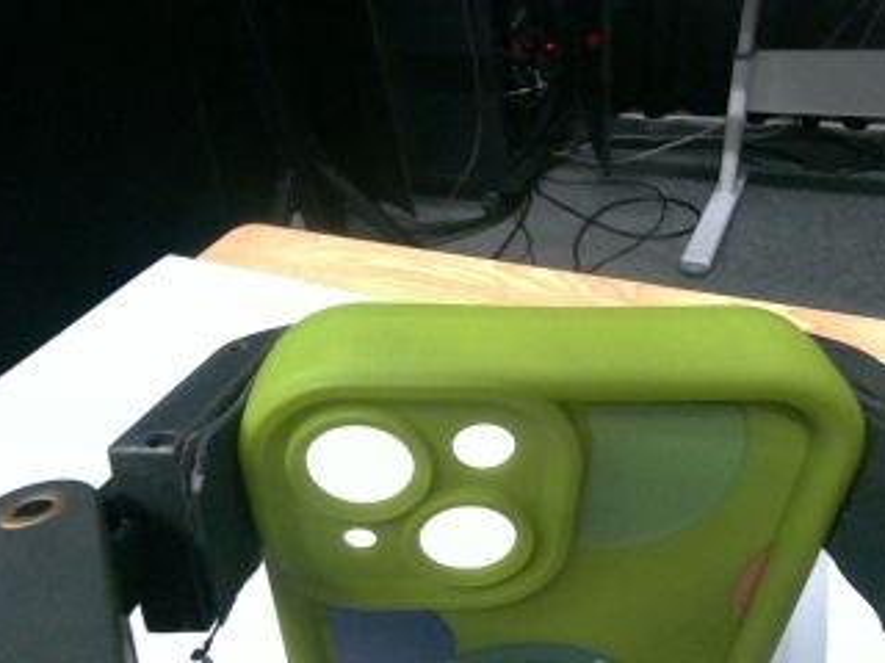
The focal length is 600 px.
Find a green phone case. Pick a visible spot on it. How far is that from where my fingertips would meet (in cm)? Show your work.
Where the fingertips would meet: at (516, 365), depth ≈ 11.2 cm
Green phone case: at (548, 479), depth ≈ 7.2 cm
Forward = object depth − fingertip depth = 7.2 − 11.2 = -4.0 cm
Right of the fingertips ≈ 0.1 cm
Down from the fingertips ≈ 1.1 cm
Total distance = √(forward² + right² + down²) = √((-4.0)² + 0.1² + 1.1²) = 4.1 cm
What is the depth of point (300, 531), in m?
0.08
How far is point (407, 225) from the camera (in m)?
1.70
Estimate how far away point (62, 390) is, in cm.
45.3
